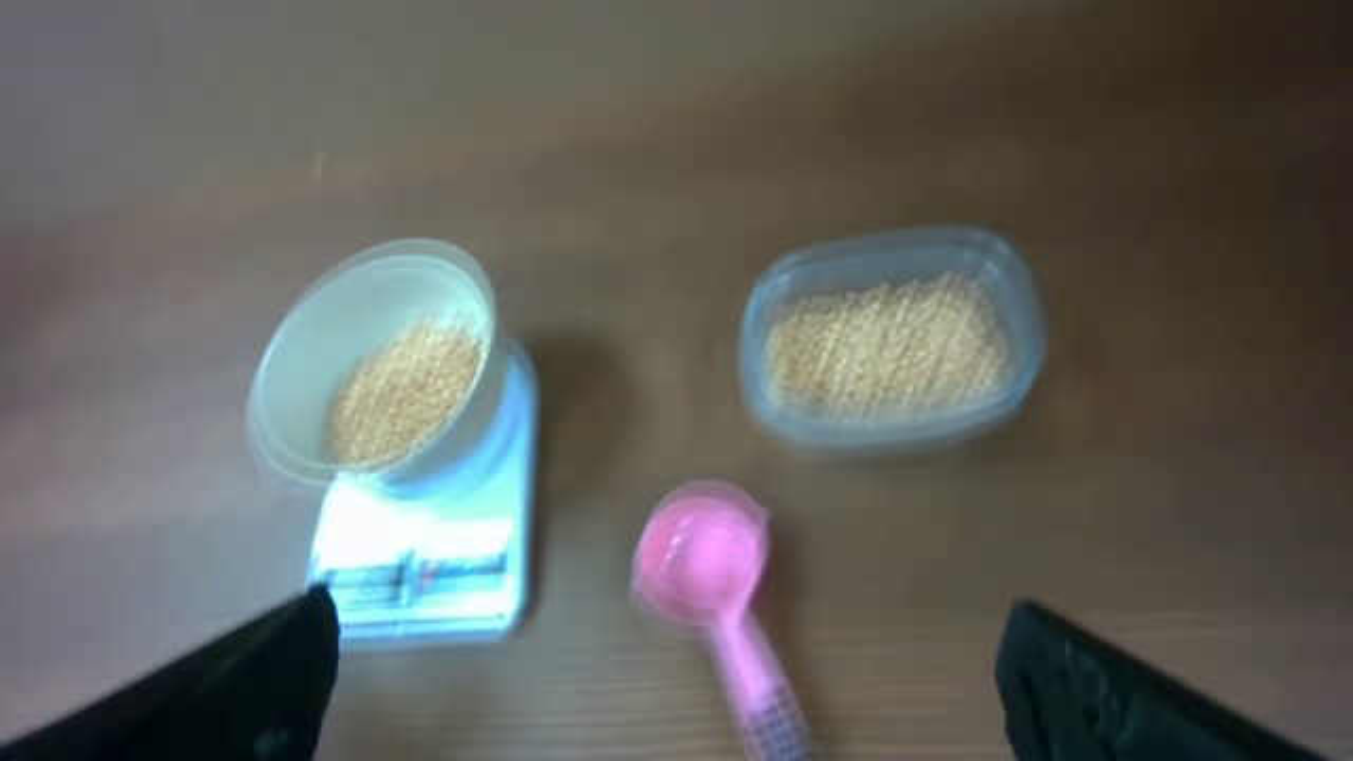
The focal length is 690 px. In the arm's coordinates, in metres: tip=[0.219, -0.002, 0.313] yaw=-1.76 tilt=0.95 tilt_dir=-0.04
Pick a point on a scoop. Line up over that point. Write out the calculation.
Scoop: at (707, 540)
Where the gripper would land: (785, 726)
Error right in the picture: about -0.041 m
Error up in the picture: about 0.103 m
Picture right, in the arm's axes = (cos(yaw), sin(yaw)) = (cos(-1.76), sin(-1.76)) = (-0.188, -0.982)
Picture up, in the arm's axes = (-sin(yaw), cos(yaw)) = (0.982, -0.188)
Move = error right * picture right + error up * picture up = -0.041 * (-0.188, -0.982) + 0.103 * (0.982, -0.188) = (0.109, 0.021) m
Goal = tip + move = (0.219, -0.002) + (0.109, 0.021) = (0.328, 0.019) m
Distance to move = sqrt(0.109^2 + 0.021^2) = 0.111 m
Lined up already (within 0.02 m)? 0.111 >= 0.02, so no
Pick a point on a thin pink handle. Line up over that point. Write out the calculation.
Thin pink handle: at (757, 690)
Where the gripper would land: (785, 726)
Error right in the picture: about -0.013 m
Error up in the picture: about 0.017 m
Picture right, in the arm's axes = (cos(yaw), sin(yaw)) = (cos(-1.76), sin(-1.76)) = (-0.188, -0.982)
Picture up, in the arm's axes = (-sin(yaw), cos(yaw)) = (0.982, -0.188)
Move = error right * picture right + error up * picture up = -0.013 * (-0.188, -0.982) + 0.017 * (0.982, -0.188) = (0.019, 0.010) m
Goal = tip + move = (0.219, -0.002) + (0.019, 0.010) = (0.238, 0.008) m
Distance to move = sqrt(0.019^2 + 0.010^2) = 0.021 m
Lined up already (within 0.02 m)? 0.021 >= 0.02, so no
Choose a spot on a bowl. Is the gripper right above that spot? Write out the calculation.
Bowl: at (895, 256)
Where the gripper would land: (785, 726)
Error right in the picture: about 0.087 m
Error up in the picture: about 0.256 m
Picture right, in the arm's axes = (cos(yaw), sin(yaw)) = (cos(-1.76), sin(-1.76)) = (-0.188, -0.982)
Picture up, in the arm's axes = (-sin(yaw), cos(yaw)) = (0.982, -0.188)
Move = error right * picture right + error up * picture up = 0.087 * (-0.188, -0.982) + 0.256 * (0.982, -0.188) = (0.235, -0.134) m
Goal = tip + move = (0.219, -0.002) + (0.235, -0.134) = (0.454, -0.136) m
Distance to move = sqrt(0.235^2 + (-0.134)^2) = 0.271 m
Lined up (within 0.02 m)? 0.271 >= 0.02, so no
